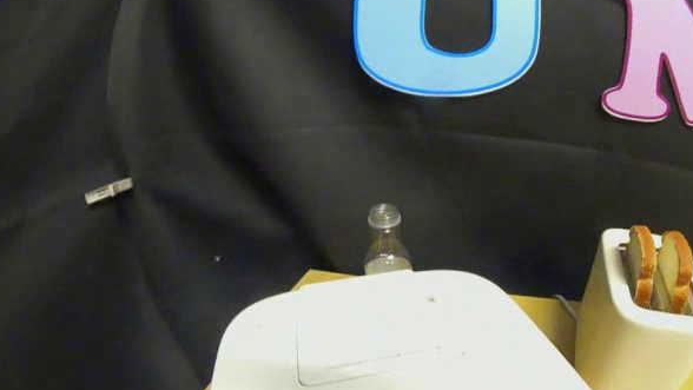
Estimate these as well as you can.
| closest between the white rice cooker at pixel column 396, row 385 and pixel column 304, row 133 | The white rice cooker at pixel column 396, row 385. |
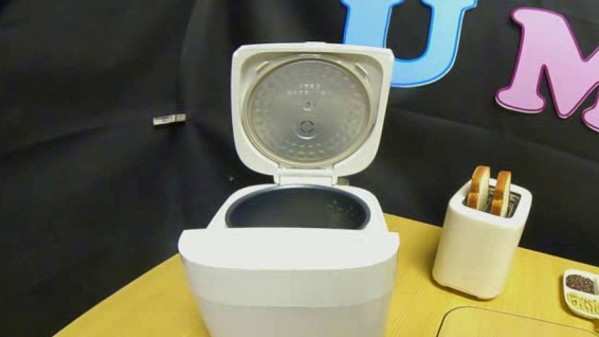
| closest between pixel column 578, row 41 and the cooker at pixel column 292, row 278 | The cooker at pixel column 292, row 278. |
